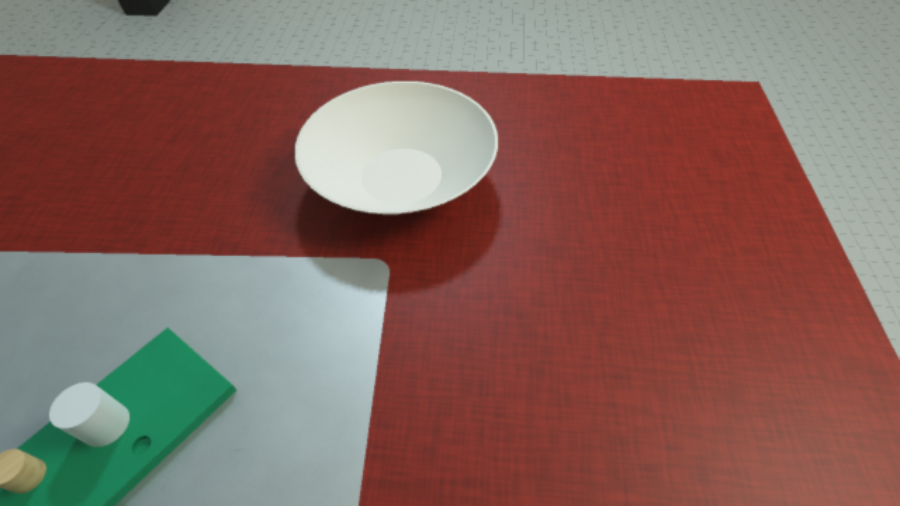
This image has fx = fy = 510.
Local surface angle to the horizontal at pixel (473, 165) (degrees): 42°
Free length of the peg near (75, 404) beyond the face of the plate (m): 0.030 metres
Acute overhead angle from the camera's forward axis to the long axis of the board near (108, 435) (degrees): 38°
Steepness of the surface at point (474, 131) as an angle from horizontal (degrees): 43°
